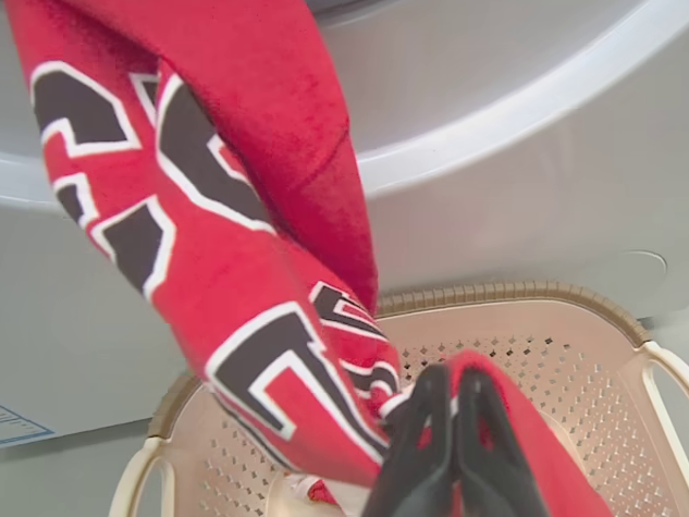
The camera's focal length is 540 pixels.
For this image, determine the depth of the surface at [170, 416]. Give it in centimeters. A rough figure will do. Its depth is about 29 cm.
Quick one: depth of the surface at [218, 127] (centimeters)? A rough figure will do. Looks like 14 cm.
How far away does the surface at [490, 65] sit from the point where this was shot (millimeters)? About 226 mm from the camera.
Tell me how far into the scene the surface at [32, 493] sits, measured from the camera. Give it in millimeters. About 417 mm from the camera.
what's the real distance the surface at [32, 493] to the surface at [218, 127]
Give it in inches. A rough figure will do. I'd say 15 in.
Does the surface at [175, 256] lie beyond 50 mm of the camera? Yes.
